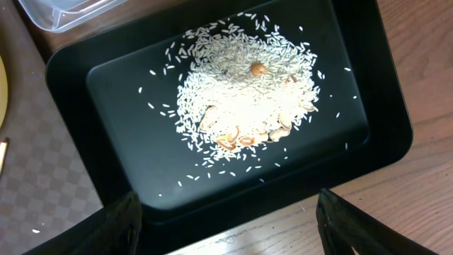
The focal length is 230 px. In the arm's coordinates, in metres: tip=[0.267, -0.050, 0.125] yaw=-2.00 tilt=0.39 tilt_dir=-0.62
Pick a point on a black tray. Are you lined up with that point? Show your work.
Black tray: pixel (98, 68)
Going straight down, the gripper lands at: (214, 155)
Error right in the image ≈ -0.109 m
Error up in the image ≈ 0.082 m
Image right, in the arm's axes = (cos(yaw), sin(yaw)) = (cos(-2.00), sin(-2.00)) = (-0.416, -0.909)
Image up, in the arm's axes = (-sin(yaw), cos(yaw)) = (0.909, -0.416)
Move = error right * image right + error up * image up = -0.109 * (-0.416, -0.909) + 0.082 * (0.909, -0.416) = (0.120, 0.065) m
New position = tip + move = (0.267, -0.050) + (0.120, 0.065) = (0.387, 0.015) m
Distance to move = sqrt(0.120^2 + 0.065^2) = 0.136 m
Lined up (within 0.02 m)? 0.136 >= 0.02, so no
